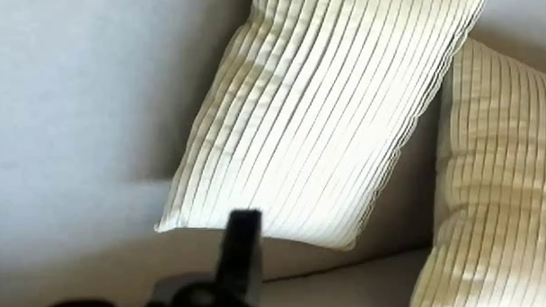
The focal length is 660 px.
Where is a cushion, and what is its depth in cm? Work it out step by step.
Location: (366, 1)
Opposite edges: (225, 52), (408, 134)
Span in the image = sqrt((408 - 225)**2 + (134 - 52)**2) = 201 px
Real span ~ 25.0 cm
Depth = focal length * real span / span in the image = 660 * 25.0 / 201 = 82.1 cm
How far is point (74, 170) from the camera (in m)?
0.824
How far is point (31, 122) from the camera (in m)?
0.792
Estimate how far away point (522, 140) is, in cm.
87.1
